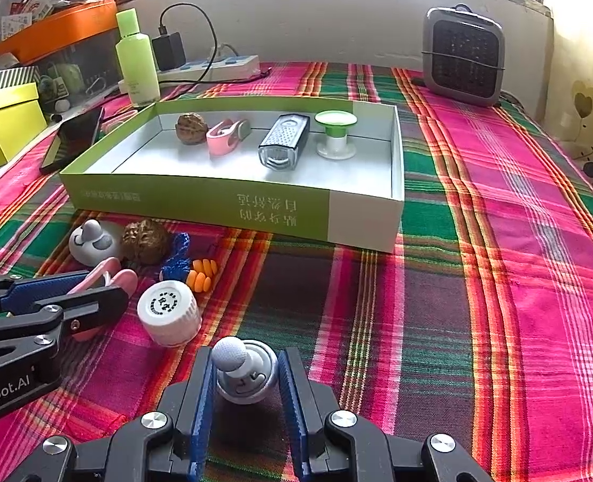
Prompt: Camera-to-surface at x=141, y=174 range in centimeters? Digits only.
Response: 18.2

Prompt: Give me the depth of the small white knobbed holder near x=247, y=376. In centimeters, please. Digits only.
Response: 10.7

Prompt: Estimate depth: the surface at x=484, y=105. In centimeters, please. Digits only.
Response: 38.3

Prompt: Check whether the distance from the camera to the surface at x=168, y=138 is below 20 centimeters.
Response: no

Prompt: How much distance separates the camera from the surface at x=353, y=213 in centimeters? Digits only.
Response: 16.6

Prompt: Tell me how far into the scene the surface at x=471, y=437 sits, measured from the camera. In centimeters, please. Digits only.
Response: 10.3

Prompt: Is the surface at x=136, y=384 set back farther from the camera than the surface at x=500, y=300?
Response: no

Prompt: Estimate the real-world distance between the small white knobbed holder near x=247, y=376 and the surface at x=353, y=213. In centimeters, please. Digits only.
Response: 9.7

